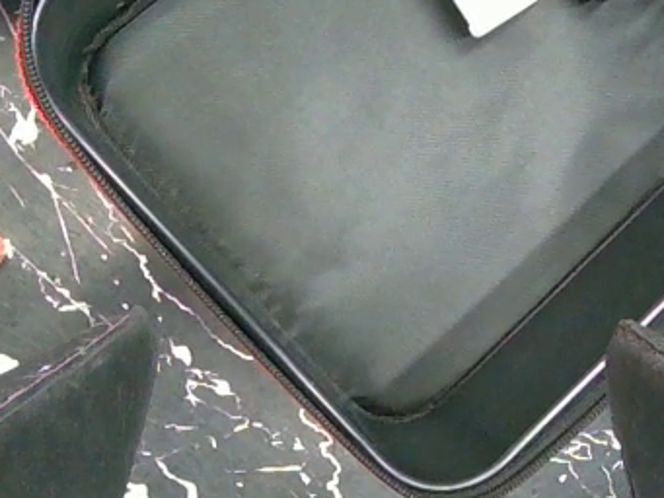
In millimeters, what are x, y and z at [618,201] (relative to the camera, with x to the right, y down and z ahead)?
(132, -22, 344)

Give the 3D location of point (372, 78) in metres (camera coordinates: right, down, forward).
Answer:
(0.018, -0.072, 0.323)

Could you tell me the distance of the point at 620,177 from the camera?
34.3cm

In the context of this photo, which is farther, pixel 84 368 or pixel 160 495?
pixel 160 495

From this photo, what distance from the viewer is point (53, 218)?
31.3cm

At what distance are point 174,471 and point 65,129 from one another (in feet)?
0.536

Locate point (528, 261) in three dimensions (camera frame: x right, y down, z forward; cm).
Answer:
(8.9, 0.6, 34.0)

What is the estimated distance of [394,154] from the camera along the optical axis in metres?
0.327

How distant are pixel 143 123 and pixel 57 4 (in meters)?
0.078

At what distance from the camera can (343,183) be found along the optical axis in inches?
12.78

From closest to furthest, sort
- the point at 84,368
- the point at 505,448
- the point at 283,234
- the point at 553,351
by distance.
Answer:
the point at 84,368 < the point at 505,448 < the point at 553,351 < the point at 283,234

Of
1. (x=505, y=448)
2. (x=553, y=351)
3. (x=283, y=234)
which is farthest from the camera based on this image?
(x=283, y=234)

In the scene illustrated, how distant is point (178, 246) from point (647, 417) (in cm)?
15.8

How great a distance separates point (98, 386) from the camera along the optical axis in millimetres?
125

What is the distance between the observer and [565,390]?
270mm

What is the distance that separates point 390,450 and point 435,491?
0.86 inches

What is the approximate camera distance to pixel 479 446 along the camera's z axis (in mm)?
281

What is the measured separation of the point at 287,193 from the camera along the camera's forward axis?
1.054 ft

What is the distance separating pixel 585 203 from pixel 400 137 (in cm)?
9.1

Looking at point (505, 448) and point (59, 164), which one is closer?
point (505, 448)

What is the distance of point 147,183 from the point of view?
313mm

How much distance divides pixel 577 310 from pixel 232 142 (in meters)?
0.159
